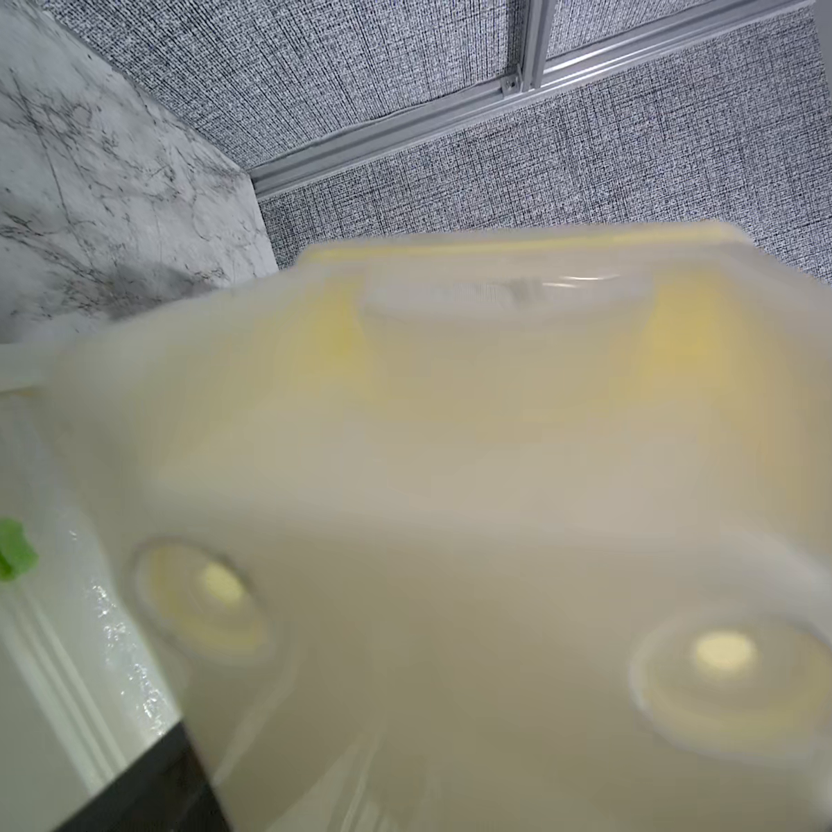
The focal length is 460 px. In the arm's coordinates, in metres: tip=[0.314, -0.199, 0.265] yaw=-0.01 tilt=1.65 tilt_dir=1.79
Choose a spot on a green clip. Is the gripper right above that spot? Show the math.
Green clip: at (7, 548)
Where the gripper would land: left of the picture
Offset right in the picture ~ -0.042 m (measured in the arm's xy plane; from this camera angle, the point appears right of the landing spot)
Offset up in the picture ~ 0.087 m
Picture right, in the arm's axes = (cos(yaw), sin(yaw)) = (cos(-0.01), sin(-0.01)) = (1.000, -0.010)
Picture up, in the arm's axes = (-sin(yaw), cos(yaw)) = (0.010, 1.000)
Move = offset right * picture right + offset up * picture up = -0.042 * (1.000, -0.010) + 0.087 * (0.010, 1.000) = (-0.041, 0.087) m
New position = tip + move = (0.314, -0.199) + (-0.041, 0.087) = (0.273, -0.112) m
Length of the move = sqrt((-0.041)**2 + 0.087**2) = 0.096 m
Lined up (within 0.02 m)? 0.096 >= 0.02, so no
